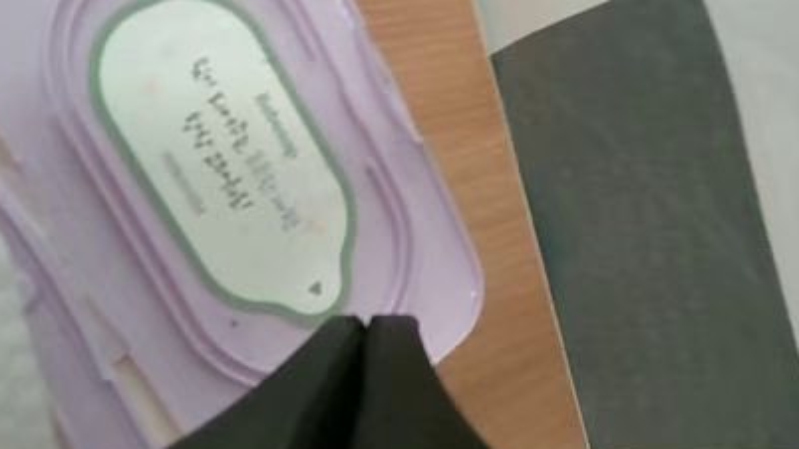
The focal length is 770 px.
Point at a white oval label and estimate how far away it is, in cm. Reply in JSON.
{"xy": [227, 148], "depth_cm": 21.5}
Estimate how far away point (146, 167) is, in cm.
20.1
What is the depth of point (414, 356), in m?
0.10
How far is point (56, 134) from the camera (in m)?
0.19
